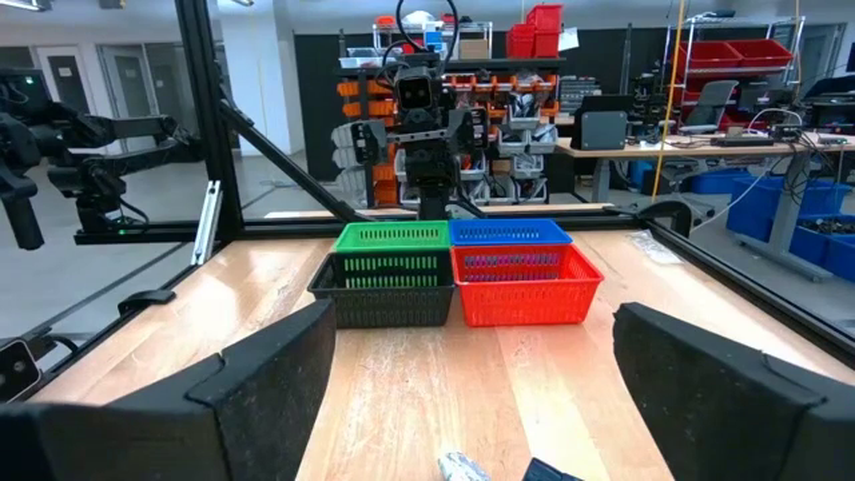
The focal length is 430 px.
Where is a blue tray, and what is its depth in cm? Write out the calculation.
Position in the image: (482, 231)
Opposite edges: (450, 232), (565, 232)
Size in the image = 565 - 450 = 115 px
Physical size ~ 15.5 cm
Depth = focal length * physical size / size in the image = 430 * 15.5 / 115 = 58.0 cm
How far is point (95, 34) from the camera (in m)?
4.145
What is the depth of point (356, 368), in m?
0.398
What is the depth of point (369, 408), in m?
0.347
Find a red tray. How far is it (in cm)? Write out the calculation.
Position in the image: (527, 285)
Opposite edges: (458, 287), (599, 282)
Size in the image = sqrt((599 - 458)**2 + (287 - 282)**2) = 141 px
Physical size ~ 14.0 cm
Depth = focal length * physical size / size in the image = 430 * 14.0 / 141 = 42.7 cm
